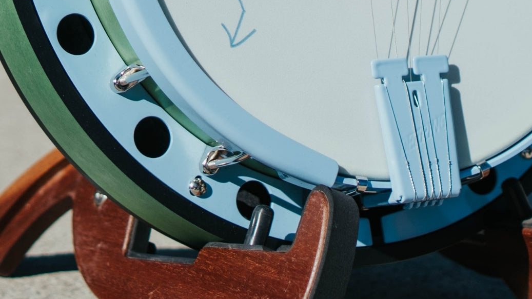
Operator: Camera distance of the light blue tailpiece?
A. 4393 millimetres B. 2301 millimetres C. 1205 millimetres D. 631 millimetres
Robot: D
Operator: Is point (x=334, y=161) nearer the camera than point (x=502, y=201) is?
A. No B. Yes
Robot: B
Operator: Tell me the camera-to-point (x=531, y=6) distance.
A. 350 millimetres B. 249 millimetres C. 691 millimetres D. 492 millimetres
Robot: C
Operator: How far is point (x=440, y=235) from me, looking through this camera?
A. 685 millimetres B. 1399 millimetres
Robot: A
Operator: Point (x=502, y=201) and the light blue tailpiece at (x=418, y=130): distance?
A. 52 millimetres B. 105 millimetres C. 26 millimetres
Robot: B
